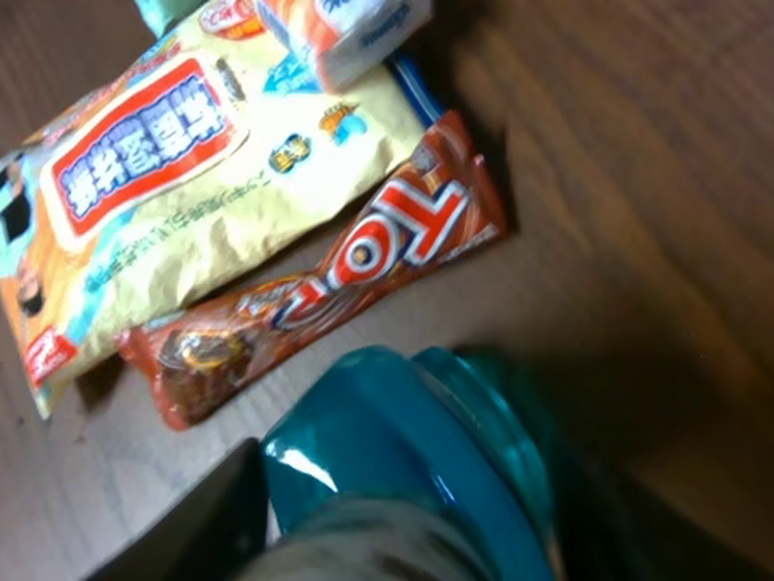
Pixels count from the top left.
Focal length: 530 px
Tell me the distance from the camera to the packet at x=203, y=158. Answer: 215 mm.
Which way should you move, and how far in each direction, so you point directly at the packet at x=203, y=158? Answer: Left 80 mm, up 30 mm.
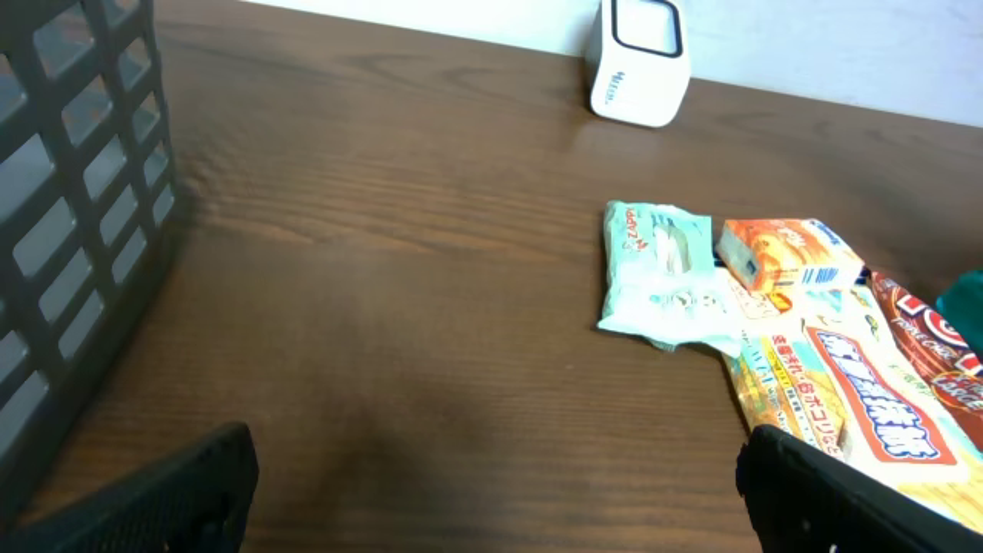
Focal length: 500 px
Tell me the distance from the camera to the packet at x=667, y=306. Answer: 292 mm.
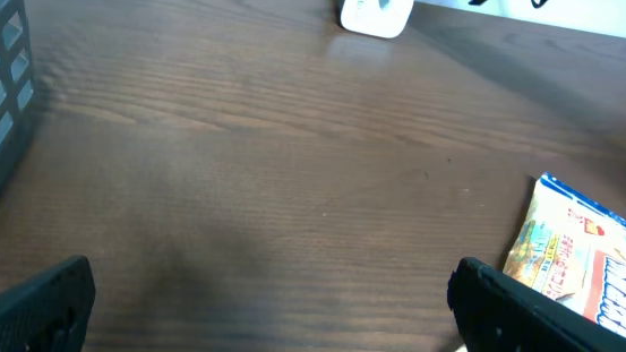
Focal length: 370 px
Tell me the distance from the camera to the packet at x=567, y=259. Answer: 254 mm.
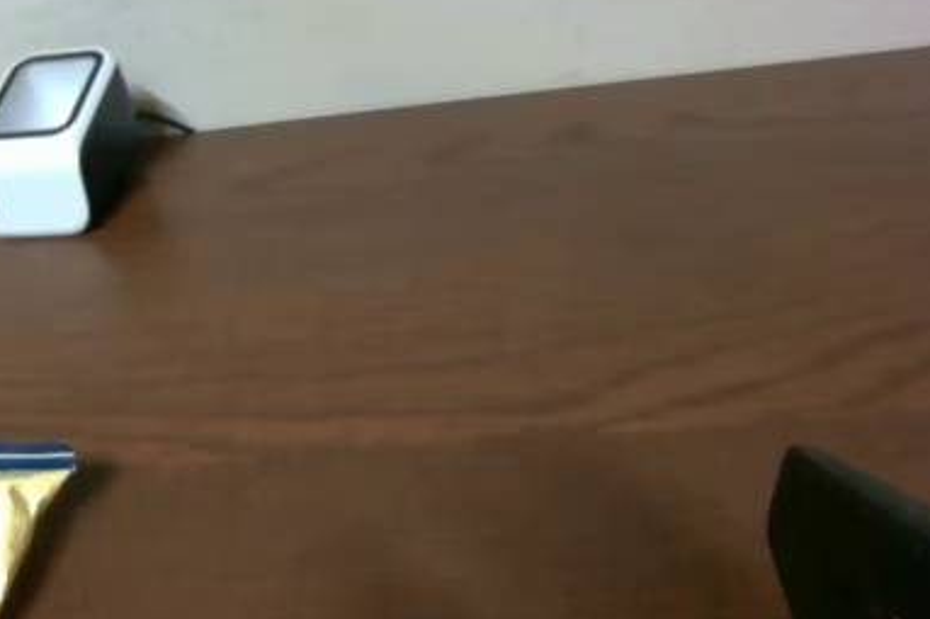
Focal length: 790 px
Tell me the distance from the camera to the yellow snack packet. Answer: 302 mm.
